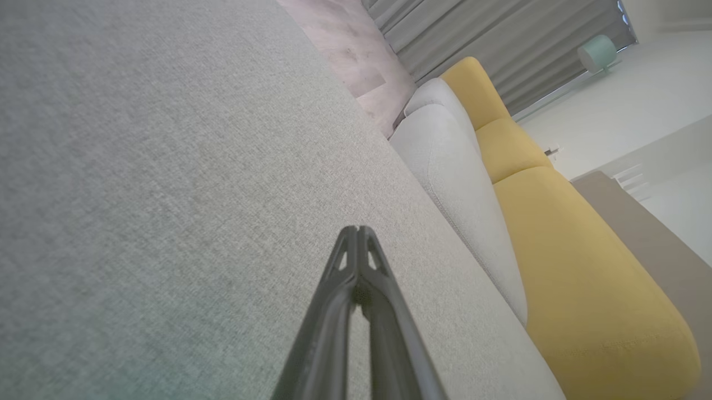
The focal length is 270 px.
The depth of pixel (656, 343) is 599 mm.
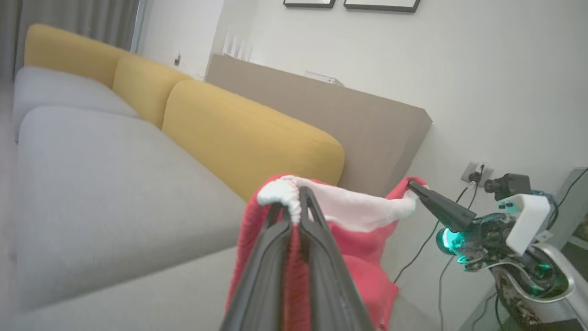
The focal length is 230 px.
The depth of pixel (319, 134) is 830 mm.
